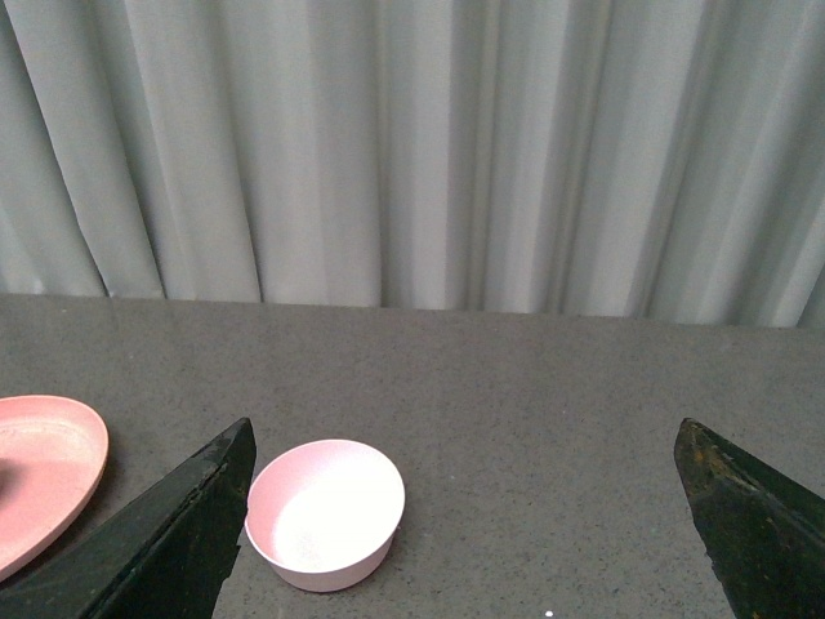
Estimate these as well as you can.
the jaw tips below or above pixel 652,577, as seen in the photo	above
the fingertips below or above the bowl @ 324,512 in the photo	above
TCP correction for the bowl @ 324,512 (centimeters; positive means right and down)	(-8, 29)
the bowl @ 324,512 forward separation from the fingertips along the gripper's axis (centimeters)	22
